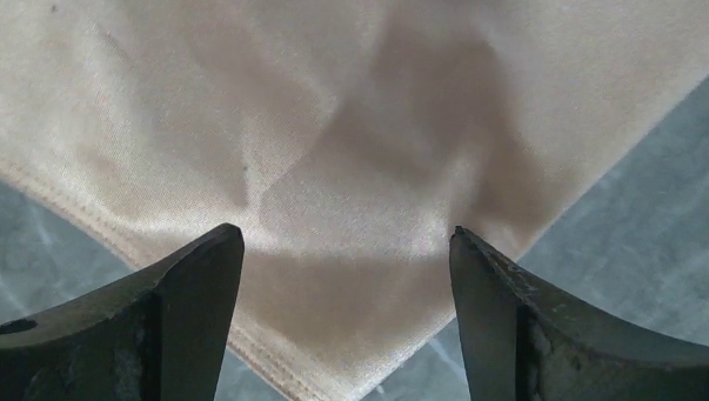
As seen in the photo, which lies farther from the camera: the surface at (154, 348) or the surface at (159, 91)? The surface at (159, 91).
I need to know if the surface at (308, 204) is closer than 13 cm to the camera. No.
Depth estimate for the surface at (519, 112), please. ~13.1 cm.
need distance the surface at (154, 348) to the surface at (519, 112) ~10.0 cm.
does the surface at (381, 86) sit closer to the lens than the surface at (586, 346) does No.
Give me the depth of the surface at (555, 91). ~12.7 cm.
